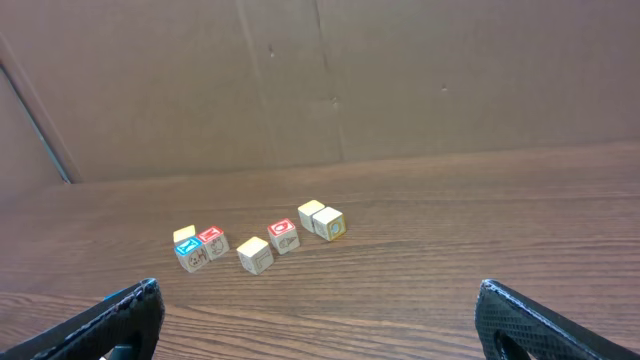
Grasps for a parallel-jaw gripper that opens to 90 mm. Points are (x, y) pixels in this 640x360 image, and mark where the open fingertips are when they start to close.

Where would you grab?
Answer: [[264, 247], [299, 231]]

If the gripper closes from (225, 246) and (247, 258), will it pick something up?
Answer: No

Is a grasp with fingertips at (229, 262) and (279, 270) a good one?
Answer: Yes

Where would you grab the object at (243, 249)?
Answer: [[231, 259], [278, 272]]

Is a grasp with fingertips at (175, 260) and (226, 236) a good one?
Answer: Yes

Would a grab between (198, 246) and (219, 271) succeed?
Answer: No

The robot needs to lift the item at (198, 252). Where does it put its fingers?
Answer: [[171, 264], [229, 235]]

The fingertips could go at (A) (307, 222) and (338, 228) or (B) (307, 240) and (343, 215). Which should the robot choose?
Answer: B

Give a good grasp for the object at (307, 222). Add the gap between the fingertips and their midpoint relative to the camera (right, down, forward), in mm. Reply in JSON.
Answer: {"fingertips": [[312, 247], [356, 219]], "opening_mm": 77, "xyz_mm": [24, 71, 430]}

